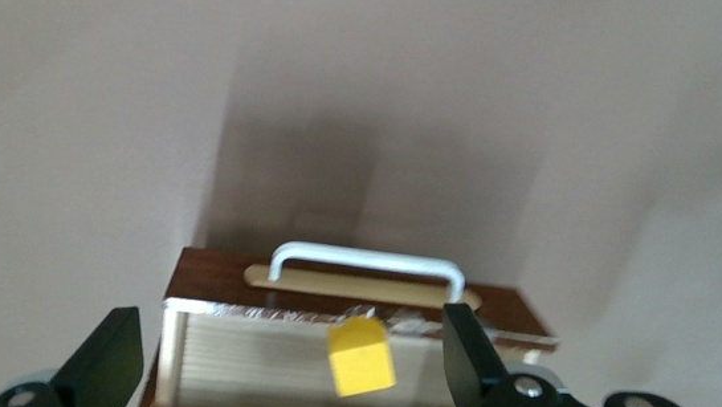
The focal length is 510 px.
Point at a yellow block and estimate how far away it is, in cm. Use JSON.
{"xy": [358, 348], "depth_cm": 42.9}
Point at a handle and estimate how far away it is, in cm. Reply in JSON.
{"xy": [370, 259], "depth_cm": 42.5}
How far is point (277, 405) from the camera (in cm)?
50.4
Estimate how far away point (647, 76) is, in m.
0.55
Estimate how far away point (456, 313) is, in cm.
14.0
